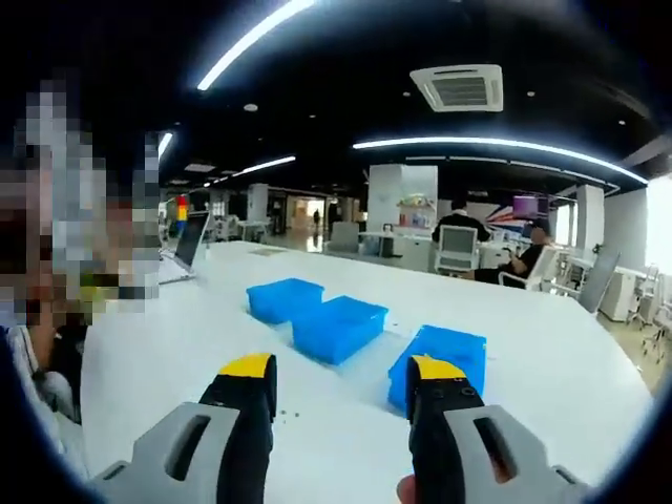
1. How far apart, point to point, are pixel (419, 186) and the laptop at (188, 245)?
3.9 meters
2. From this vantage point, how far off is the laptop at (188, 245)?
0.8 meters
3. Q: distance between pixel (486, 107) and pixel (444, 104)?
0.5 meters
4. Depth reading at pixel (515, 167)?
3.6 meters
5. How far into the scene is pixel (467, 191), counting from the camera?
4.6 meters
